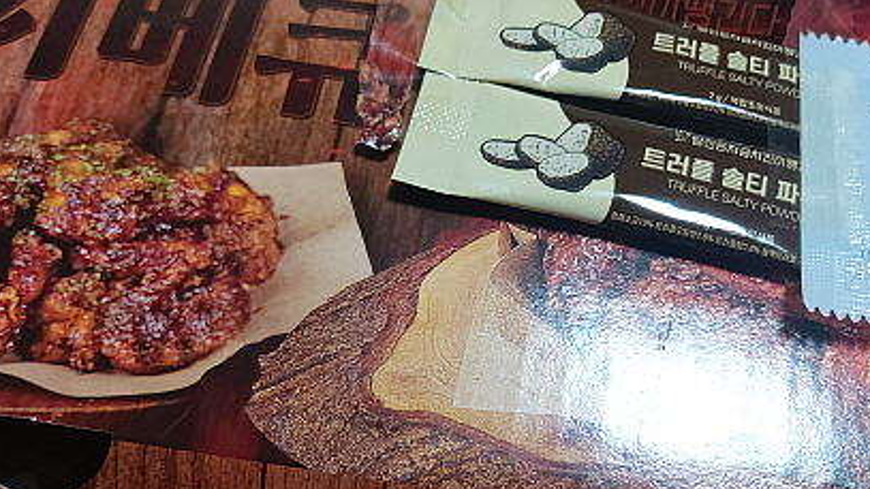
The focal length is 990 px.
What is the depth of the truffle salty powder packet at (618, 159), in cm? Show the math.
Edges: (408, 126), (798, 211)
True span ≈ 7.3 cm
Apparent span = √((798 − 408)² + (211 − 126)²) = 399 px
Distance = focal length × true span ÷ apparent span = 990 × 7.3 ÷ 399 = 18.1 cm
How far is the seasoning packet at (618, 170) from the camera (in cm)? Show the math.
Edges: (408, 126), (798, 211)
True span ≈ 7.3 cm
Apparent span = √((798 − 408)² + (211 − 126)²) = 399 px
Distance = focal length × true span ÷ apparent span = 990 × 7.3 ÷ 399 = 18.1 cm
